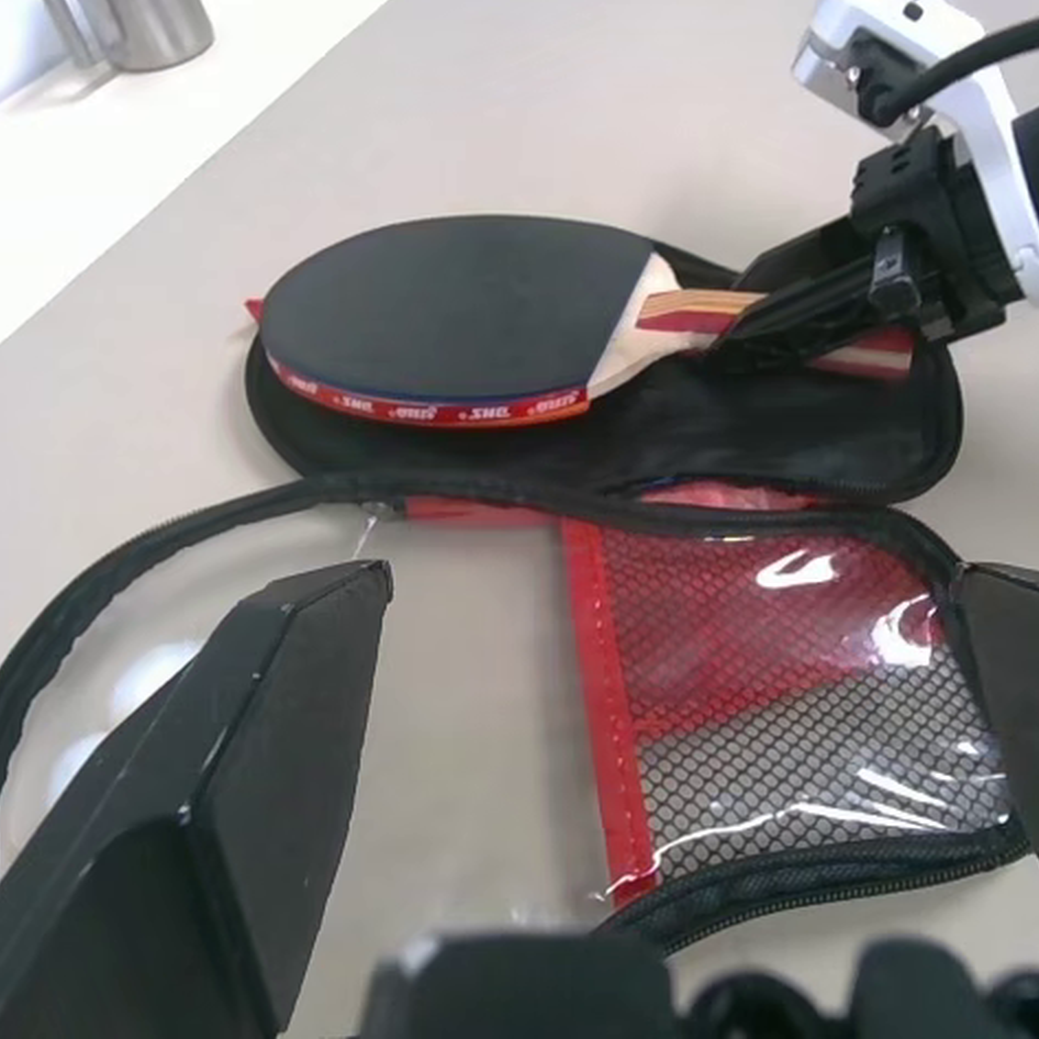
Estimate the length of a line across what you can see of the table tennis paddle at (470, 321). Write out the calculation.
Real span ≈ 16.8 cm
Edges: (260, 321), (730, 321)
Span in pixels = 730 − 260 = 470 px
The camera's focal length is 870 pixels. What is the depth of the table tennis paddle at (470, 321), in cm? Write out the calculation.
Depth = focal length × real span ÷ span in pixels = 870 × 16.8 ÷ 470 = 31.1 cm
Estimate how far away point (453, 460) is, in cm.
28.2
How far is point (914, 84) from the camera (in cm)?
23.9
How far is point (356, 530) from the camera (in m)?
0.275
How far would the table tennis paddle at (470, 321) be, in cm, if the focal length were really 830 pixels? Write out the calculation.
Depth = focal length × real span ÷ span in pixels = 830 × 16.8 ÷ 470 = 29.7 cm
